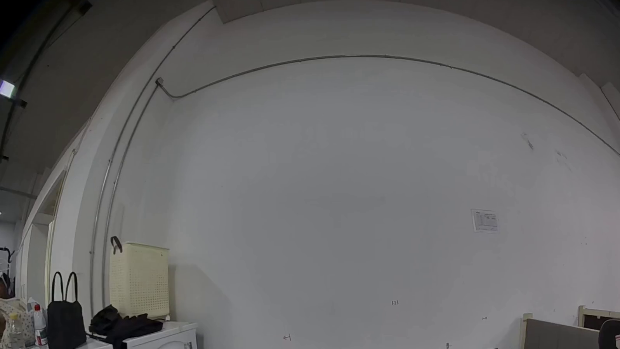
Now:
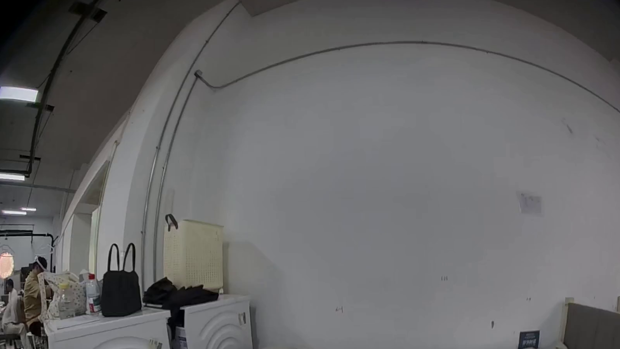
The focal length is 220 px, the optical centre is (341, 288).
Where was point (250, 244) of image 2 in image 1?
[196, 268]
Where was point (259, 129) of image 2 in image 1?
[211, 145]
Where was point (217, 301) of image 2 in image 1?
[161, 332]
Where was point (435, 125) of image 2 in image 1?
[389, 143]
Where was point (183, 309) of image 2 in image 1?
[126, 342]
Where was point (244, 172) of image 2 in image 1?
[193, 190]
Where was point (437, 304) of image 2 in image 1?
[388, 329]
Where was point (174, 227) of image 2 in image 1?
[118, 250]
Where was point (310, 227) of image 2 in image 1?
[255, 251]
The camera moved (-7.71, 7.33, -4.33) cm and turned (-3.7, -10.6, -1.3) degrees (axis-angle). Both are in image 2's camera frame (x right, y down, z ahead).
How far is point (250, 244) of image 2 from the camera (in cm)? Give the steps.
Same point in image 1: (196, 268)
Lens distortion: too large to triangulate
Estimated depth ≈ 153.4 cm
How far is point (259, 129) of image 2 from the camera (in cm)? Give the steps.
Same point in image 1: (211, 145)
Lens distortion: too large to triangulate
Estimated depth ≈ 147.4 cm
